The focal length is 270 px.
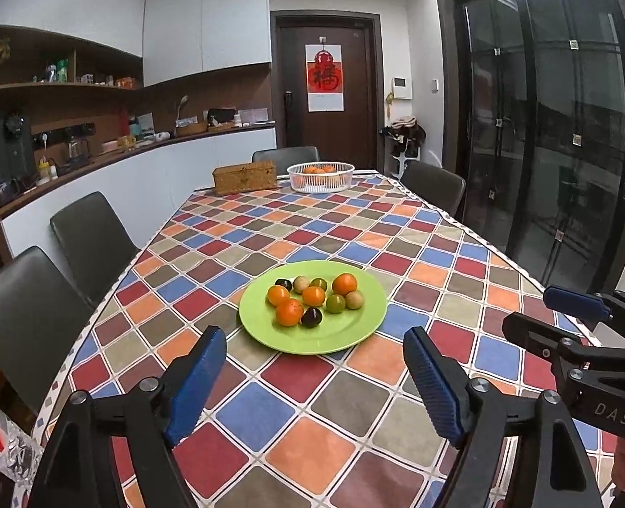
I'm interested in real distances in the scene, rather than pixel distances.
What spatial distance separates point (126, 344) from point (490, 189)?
202.7cm

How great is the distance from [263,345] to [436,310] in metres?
0.264

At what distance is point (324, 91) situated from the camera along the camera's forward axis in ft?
7.202

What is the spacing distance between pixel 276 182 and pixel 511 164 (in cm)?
140.9

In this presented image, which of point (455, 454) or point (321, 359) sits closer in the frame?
point (455, 454)

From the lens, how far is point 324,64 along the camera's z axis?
2.074 meters

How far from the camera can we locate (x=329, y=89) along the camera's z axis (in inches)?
86.42

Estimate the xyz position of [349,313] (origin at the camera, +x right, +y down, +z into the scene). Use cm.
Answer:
(5.4, 8.7, 39.4)

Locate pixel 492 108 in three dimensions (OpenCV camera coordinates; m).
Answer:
(1.180, -0.957, 1.323)

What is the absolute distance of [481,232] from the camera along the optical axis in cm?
173.5

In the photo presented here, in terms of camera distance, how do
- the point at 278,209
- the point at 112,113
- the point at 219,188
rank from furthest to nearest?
the point at 112,113 > the point at 219,188 > the point at 278,209

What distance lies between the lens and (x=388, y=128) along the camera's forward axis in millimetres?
2171

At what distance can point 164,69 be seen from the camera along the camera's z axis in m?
1.489

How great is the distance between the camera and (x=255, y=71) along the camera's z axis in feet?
6.049

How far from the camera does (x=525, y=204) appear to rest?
119.7 cm

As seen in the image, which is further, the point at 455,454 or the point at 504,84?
the point at 504,84

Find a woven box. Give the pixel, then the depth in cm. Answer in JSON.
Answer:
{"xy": [244, 178], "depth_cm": 103.2}

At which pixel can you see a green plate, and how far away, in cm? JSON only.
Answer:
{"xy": [353, 333], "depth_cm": 34.2}

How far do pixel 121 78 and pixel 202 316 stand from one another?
7.457ft
